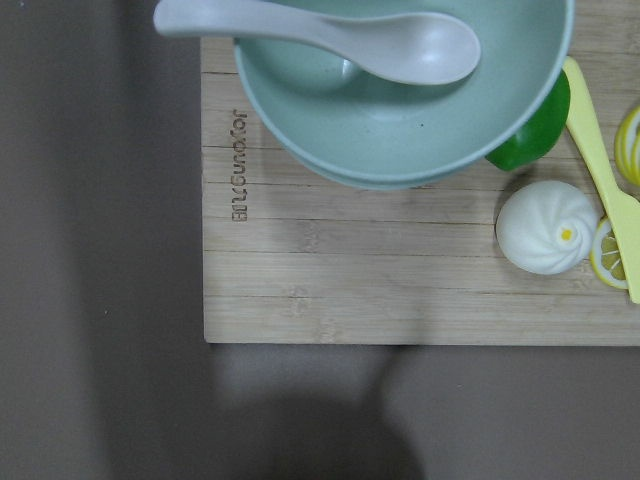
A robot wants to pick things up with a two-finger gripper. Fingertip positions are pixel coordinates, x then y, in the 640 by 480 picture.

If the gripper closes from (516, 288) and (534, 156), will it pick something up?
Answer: Yes

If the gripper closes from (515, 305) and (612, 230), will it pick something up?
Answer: No

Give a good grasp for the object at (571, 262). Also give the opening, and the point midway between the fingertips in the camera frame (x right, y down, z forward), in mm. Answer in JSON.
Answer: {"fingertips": [[519, 283], [555, 164]], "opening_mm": 81, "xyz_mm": [140, -9, 301]}

